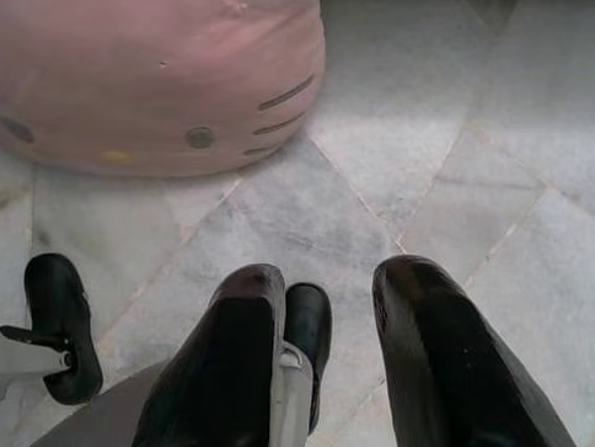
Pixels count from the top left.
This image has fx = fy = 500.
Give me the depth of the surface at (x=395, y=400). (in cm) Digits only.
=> 8.9
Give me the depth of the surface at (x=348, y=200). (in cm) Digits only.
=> 65.9
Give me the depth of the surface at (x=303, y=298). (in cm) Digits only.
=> 62.4
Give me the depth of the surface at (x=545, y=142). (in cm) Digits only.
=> 67.9
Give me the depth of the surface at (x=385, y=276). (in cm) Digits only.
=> 9.6
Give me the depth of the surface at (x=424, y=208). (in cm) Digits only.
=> 66.3
